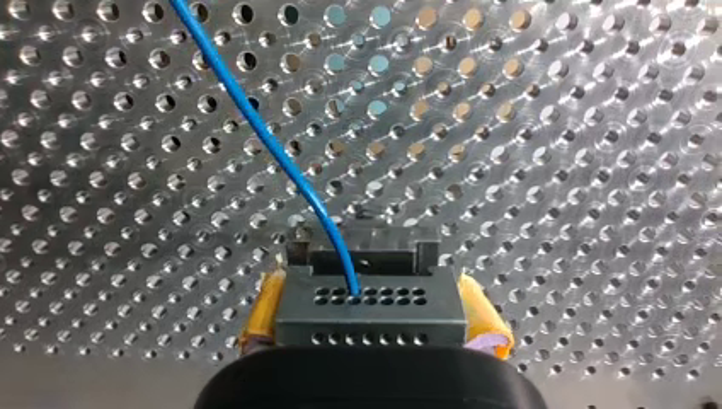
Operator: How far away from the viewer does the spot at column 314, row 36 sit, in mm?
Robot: approximately 231 mm
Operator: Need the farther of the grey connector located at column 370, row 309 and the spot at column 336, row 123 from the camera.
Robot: the spot at column 336, row 123
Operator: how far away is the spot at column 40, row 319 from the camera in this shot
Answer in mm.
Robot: approximately 303 mm
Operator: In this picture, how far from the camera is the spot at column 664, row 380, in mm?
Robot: approximately 308 mm
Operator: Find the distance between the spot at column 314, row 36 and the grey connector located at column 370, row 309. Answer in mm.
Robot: approximately 157 mm
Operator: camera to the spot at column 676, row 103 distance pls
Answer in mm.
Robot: approximately 237 mm
